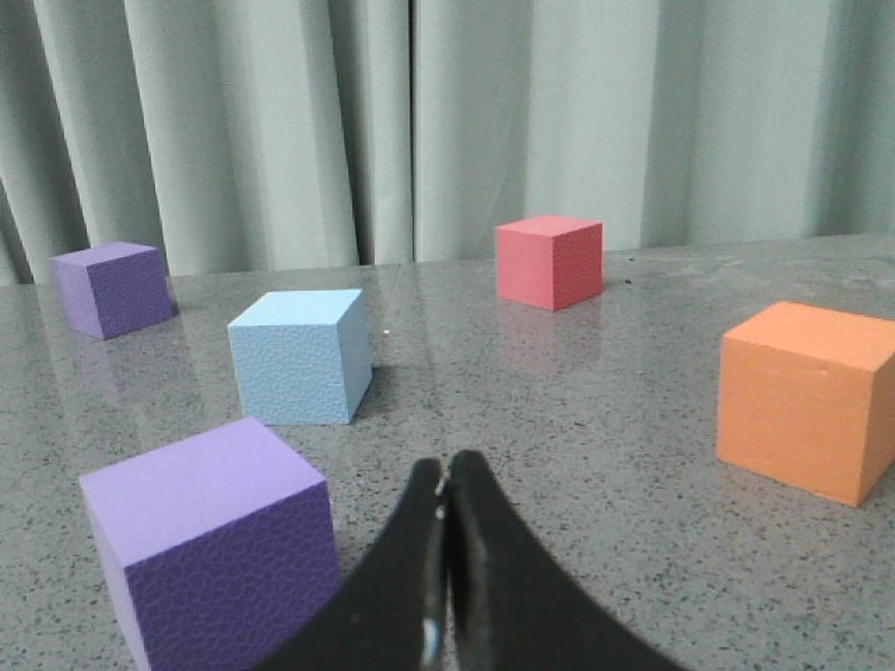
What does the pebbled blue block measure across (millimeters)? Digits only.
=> 82
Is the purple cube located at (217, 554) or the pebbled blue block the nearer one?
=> purple cube
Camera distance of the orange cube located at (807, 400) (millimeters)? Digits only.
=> 282
